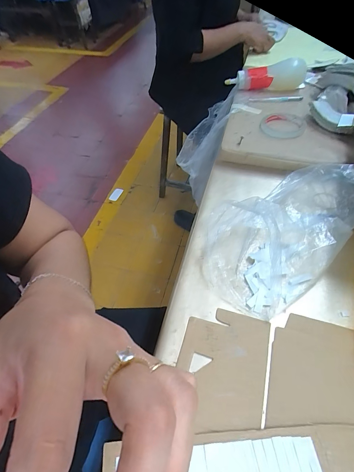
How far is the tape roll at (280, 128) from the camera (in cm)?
62.1
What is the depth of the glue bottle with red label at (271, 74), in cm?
73.3
